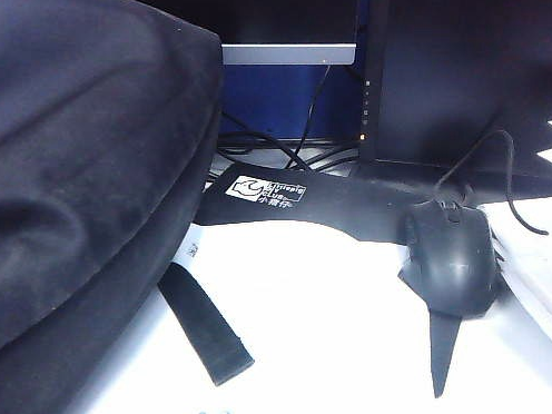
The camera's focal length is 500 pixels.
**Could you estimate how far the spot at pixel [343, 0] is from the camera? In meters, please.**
Maybe 0.427 meters.

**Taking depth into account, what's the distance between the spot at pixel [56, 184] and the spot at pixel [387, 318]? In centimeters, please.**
About 22.9 centimeters, straight-line.

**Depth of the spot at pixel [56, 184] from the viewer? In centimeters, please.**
Approximately 23.4 centimeters.

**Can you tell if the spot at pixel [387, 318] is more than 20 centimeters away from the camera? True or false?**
true

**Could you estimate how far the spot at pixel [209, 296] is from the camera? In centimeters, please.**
It's roughly 36.3 centimeters from the lens.

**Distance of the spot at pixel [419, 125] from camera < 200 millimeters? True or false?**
false

